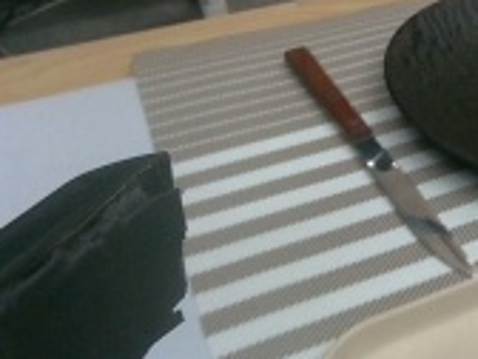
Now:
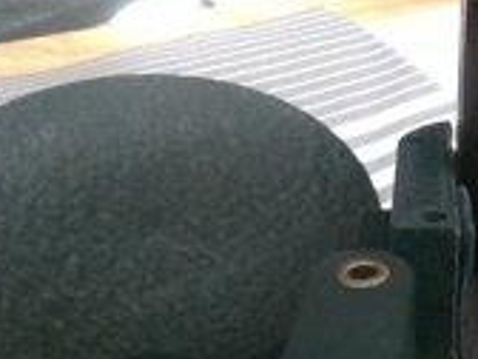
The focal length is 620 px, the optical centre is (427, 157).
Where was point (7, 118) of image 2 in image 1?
[441, 10]
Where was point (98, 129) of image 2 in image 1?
out of view
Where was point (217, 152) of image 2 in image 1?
out of view
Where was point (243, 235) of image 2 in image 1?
out of view
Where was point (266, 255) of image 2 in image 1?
out of view
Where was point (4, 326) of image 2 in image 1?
out of view
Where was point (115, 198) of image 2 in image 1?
out of view
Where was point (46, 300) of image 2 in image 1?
out of view
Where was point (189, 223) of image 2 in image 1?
out of view
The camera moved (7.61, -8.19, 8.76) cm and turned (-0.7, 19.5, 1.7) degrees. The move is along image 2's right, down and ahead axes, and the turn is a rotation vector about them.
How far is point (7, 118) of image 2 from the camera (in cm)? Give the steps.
In image 1: (441, 10)
Lens distortion: too large to triangulate
Estimated depth ~ 30.3 cm
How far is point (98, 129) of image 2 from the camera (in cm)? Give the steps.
In image 1: out of view, so can't triangulate
Estimated depth ~ 32.1 cm
